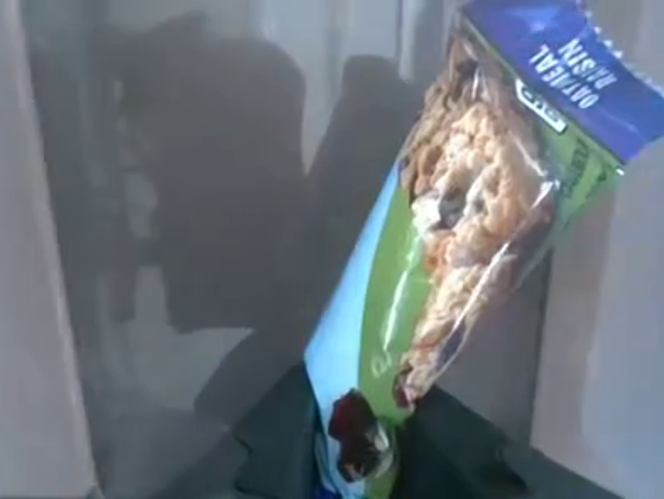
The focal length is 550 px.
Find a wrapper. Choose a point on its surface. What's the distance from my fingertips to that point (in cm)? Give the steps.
Where the fingertips would meet: pixel (351, 397), depth ≈ 10.9 cm
Wrapper: pixel (543, 112), depth ≈ 7.5 cm
Ahead = object depth - fingertip depth = 7.5 - 10.9 = -3.4 cm
Right of the fingertips ≈ 2.3 cm
Down from the fingertips ≈ -4.5 cm
Distance = √(ahead² + right² + down²) = √((-3.4)² + 2.3² + (-4.5)²) = 6.1 cm
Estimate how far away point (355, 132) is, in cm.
12.2
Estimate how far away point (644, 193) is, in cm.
13.7
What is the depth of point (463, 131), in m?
0.077
